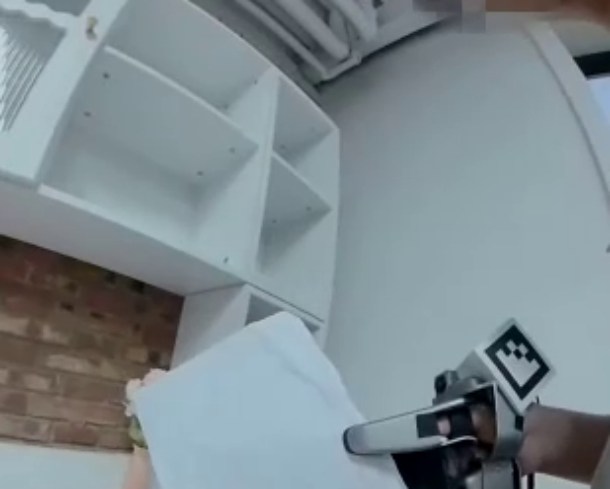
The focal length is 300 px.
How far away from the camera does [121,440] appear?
1.742 feet

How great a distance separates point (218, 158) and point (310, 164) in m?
0.39

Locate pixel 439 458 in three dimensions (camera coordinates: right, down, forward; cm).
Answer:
(13.4, 17.0, 23.1)

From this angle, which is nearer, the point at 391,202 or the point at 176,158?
the point at 176,158

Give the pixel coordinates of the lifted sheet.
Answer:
[261,426]

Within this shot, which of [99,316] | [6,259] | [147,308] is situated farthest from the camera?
[147,308]

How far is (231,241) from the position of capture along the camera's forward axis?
65.9 cm

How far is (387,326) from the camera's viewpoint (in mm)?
1057

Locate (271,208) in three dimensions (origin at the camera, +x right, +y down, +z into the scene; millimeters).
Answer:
(-95, -109, 935)

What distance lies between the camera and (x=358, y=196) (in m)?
1.37

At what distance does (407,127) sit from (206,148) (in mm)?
968

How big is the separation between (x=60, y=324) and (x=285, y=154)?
0.94 m

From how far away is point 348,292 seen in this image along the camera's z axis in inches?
47.00

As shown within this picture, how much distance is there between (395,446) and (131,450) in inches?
27.49

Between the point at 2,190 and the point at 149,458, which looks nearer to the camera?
the point at 2,190

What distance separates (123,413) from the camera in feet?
1.83

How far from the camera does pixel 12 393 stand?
0.36m

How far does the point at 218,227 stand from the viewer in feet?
2.33
